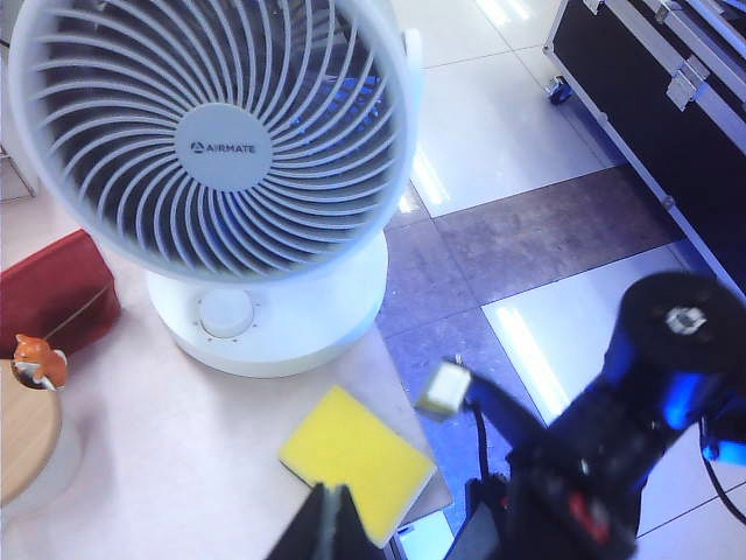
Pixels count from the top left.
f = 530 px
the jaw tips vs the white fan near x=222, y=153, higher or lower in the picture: Lower
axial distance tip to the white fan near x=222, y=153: 0.193 m
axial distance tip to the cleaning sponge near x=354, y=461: 0.212 m
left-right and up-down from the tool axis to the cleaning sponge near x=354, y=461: 0.013 m left, 0.225 m down
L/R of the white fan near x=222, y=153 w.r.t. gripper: Left
